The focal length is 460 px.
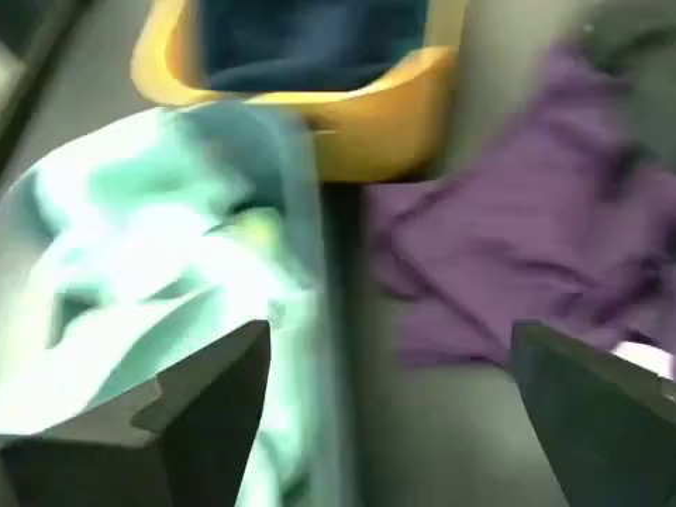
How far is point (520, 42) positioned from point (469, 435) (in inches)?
12.50

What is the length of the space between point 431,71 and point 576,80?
9.5 centimetres

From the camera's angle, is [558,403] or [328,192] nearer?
[558,403]

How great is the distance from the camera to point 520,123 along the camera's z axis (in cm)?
33.5

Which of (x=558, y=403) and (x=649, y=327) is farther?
(x=649, y=327)

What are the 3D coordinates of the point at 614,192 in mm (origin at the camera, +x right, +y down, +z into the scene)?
(175, -39, 282)

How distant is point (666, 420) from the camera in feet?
0.194

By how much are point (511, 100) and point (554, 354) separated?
326mm

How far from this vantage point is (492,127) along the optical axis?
0.357 m

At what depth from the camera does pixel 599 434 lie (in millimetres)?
73

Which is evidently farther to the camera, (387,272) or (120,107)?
(120,107)

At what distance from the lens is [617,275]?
25.6 cm

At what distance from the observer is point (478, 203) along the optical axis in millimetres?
315

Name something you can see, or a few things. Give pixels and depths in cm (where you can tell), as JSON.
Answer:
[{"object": "tub", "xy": [304, 183]}, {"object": "purple towel", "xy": [558, 240], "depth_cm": 28.1}]

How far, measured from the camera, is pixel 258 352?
0.095 metres

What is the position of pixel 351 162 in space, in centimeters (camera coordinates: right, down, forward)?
(0.9, -6.1, 31.0)

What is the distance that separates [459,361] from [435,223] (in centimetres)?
9.5

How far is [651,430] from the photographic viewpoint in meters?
0.062
